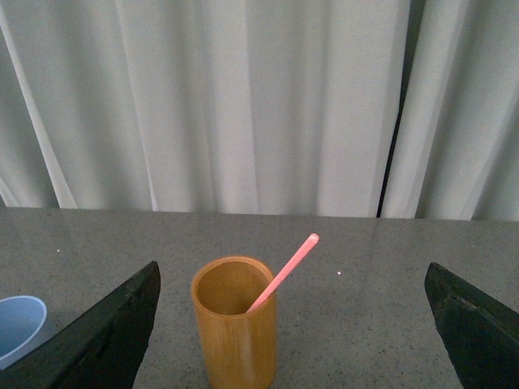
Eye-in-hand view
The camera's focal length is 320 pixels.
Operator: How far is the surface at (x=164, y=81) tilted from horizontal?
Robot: 87°
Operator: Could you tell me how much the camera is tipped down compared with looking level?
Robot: 29°
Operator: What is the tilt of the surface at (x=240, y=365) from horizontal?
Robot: 89°
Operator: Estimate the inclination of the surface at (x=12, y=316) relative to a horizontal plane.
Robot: 76°
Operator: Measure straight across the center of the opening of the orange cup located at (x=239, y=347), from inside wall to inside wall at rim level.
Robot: 7.6 cm
